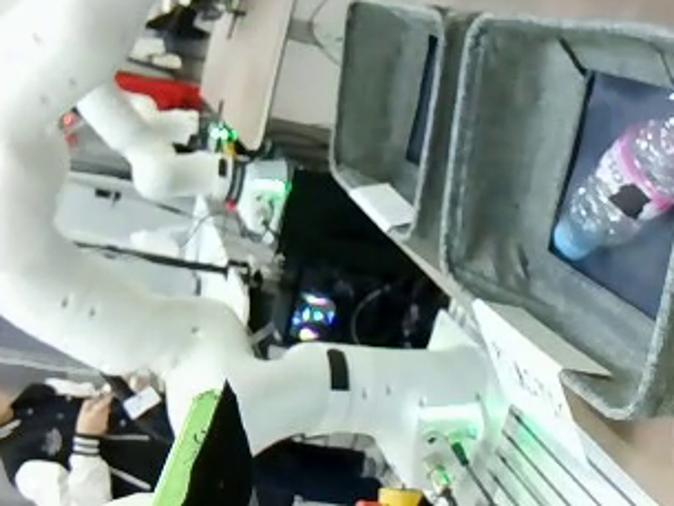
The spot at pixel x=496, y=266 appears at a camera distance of 26 in.
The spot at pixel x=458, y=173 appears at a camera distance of 25 in.
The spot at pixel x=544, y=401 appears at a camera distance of 22 in.
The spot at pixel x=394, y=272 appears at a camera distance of 102 in.
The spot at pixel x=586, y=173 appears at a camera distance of 24 in.
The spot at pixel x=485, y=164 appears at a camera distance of 26 in.
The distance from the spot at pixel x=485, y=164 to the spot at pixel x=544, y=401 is 8 in.
